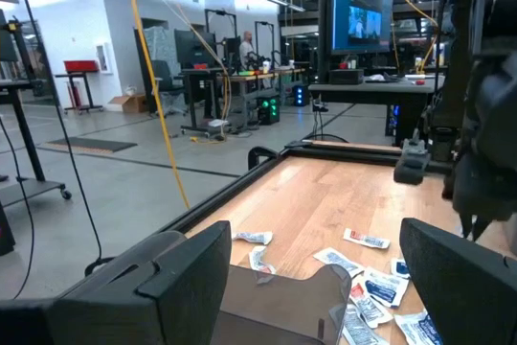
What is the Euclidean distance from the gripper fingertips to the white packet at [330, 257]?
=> I'd put it at 30.3 cm.
